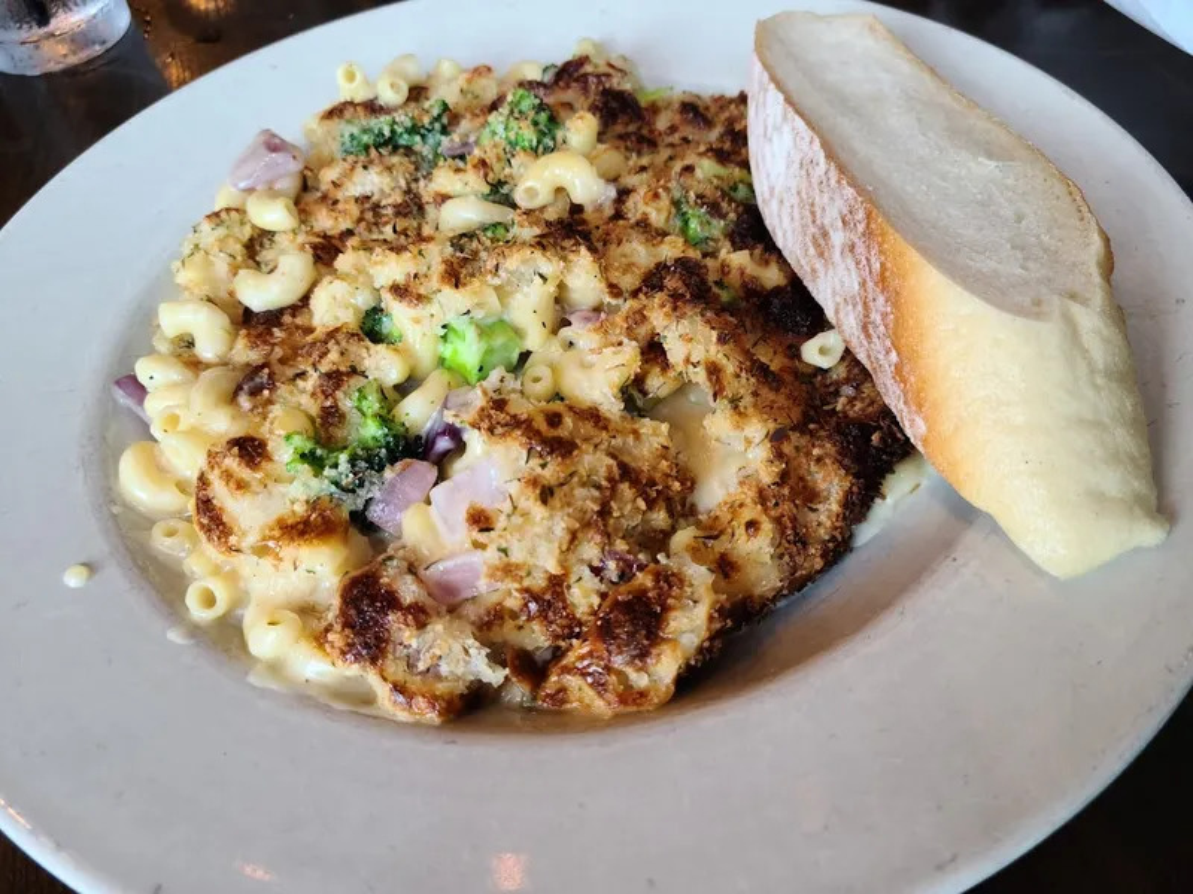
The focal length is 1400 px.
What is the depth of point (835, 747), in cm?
29.8
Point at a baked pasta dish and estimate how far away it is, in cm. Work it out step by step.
Position in the image: (500, 394)
Edges: (142, 411), (870, 382)
Apparent span = √((870 − 142)² + (411 − 382)²) = 729 px
True span ≈ 19.1 cm
Distance = focal length × true span ÷ apparent span = 1400 × 19.1 ÷ 729 = 36.7 cm
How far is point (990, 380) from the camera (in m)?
0.33
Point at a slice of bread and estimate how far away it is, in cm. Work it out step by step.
Position in the image: (955, 285)
Edges: (785, 17), (1129, 549)
Apparent span = √((1129 − 785)² + (549 − 17)²) = 634 px
True span ≈ 16.0 cm
Distance = focal length × true span ÷ apparent span = 1400 × 16.0 ÷ 634 = 35.3 cm
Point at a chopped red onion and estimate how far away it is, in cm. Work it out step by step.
Position in the image: (464, 498)
Edges: (440, 529), (495, 467)
Apparent span = √((495 − 440)² + (529 − 467)²) = 83 px
True span ≈ 2.1 cm
Distance = focal length × true span ÷ apparent span = 1400 × 2.1 ÷ 83 = 35.4 cm
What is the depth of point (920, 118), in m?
0.39
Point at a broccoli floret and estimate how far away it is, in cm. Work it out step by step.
Position in the image: (358, 453)
Edges: (293, 473), (398, 422)
Apparent span = √((398 − 293)² + (473 − 422)²) = 117 px
True span ≈ 3.0 cm
Distance = focal length × true span ÷ apparent span = 1400 × 3.0 ÷ 117 = 35.9 cm
